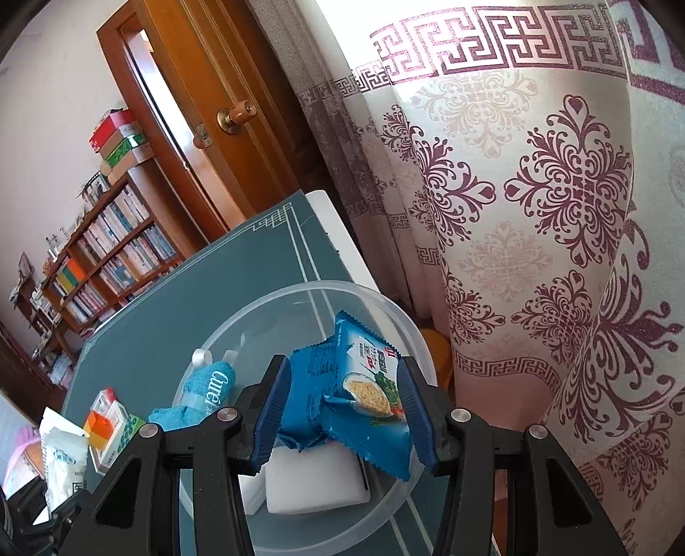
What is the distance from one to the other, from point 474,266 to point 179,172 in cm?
143.5

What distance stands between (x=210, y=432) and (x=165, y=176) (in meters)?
1.510

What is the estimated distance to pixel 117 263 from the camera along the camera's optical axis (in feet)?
4.044

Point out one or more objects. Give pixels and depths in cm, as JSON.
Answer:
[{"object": "bowl", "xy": [413, 345], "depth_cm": 16.5}, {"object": "tilted cracker pack", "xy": [364, 403], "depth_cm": 11.4}]

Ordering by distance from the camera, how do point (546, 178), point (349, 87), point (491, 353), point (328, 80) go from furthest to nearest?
point (328, 80) → point (349, 87) → point (491, 353) → point (546, 178)

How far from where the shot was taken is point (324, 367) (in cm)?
17.3

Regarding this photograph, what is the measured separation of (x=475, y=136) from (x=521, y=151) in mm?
38

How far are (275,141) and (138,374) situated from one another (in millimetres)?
663

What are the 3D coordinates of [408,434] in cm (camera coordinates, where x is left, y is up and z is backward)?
(-3.3, -7.7, -11.7)

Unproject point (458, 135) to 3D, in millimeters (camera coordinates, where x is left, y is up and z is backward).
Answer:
(-84, 104, -167)

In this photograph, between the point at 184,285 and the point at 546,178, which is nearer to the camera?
the point at 546,178

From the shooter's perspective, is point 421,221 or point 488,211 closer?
point 488,211

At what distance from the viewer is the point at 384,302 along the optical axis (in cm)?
19.8

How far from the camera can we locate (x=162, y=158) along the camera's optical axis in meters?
1.085

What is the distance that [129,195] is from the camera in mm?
1030

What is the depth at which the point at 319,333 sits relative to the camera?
0.244 metres

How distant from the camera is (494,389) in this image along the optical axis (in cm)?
37.6

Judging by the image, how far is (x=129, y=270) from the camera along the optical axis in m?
1.269
